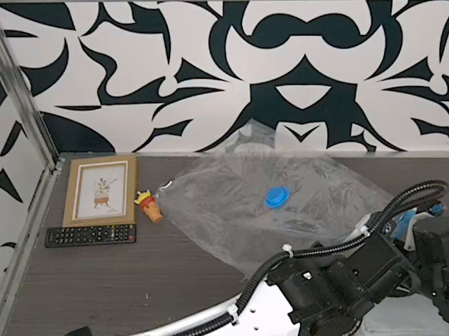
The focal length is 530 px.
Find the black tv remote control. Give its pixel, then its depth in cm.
(54, 237), 105.1 cm
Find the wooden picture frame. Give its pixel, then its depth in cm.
(101, 190), 114.5 cm
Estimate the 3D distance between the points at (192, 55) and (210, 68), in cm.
4.5
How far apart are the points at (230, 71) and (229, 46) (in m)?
0.063
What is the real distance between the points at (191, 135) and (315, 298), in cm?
77.2
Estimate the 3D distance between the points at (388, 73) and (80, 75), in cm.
64.2
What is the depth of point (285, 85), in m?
1.128
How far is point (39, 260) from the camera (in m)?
1.064
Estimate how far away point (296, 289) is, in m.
0.535
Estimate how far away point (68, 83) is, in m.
1.120
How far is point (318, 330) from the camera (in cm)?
52.9
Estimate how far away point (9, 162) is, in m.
1.105
